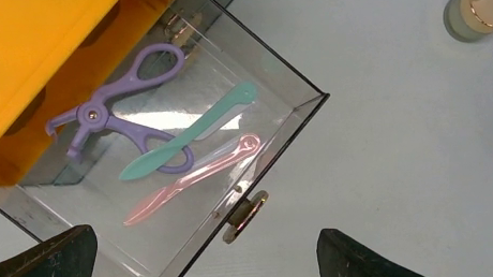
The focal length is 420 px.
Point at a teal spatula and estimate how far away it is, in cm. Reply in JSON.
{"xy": [243, 93], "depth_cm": 27.5}
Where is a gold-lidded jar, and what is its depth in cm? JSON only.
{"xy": [489, 2], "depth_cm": 41.6}
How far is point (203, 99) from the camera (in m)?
0.27
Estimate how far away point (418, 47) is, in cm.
45.9
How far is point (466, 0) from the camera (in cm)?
42.0
